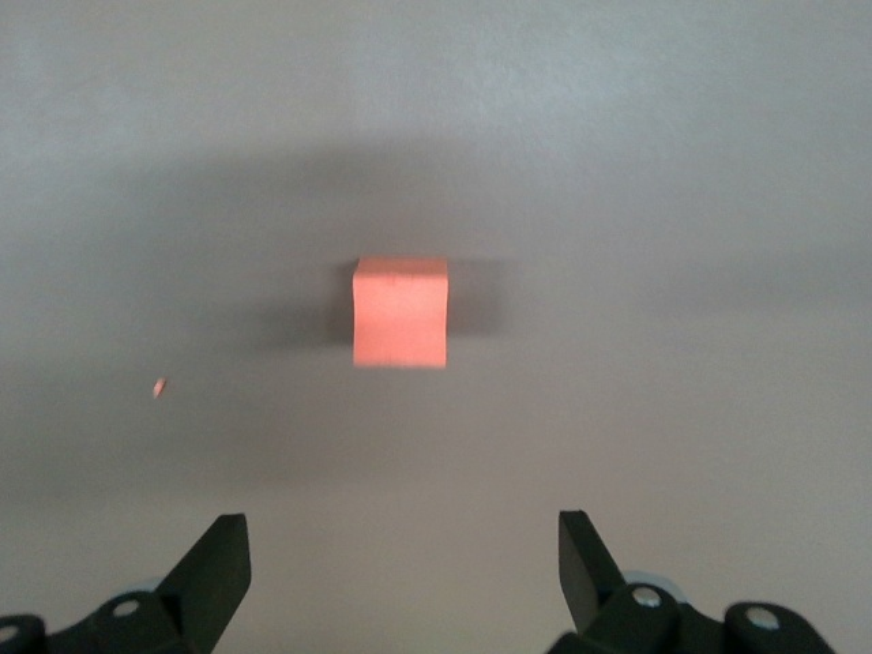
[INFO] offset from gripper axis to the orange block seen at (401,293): left 0.012 m / up 0.062 m
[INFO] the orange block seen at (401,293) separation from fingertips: 0.191 m
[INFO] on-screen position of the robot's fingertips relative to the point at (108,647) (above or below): above
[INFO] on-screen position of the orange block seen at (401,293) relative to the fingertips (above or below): above
